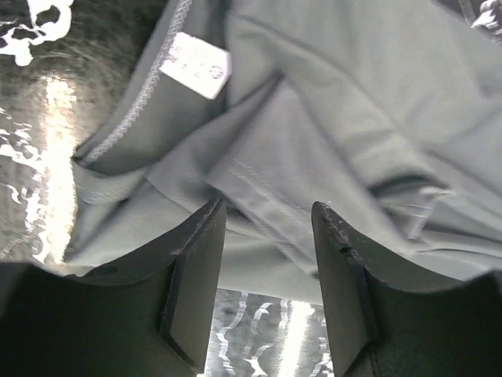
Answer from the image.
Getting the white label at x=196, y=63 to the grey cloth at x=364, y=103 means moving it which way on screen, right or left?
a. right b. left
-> a
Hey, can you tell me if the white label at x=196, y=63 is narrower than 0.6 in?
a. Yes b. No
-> b
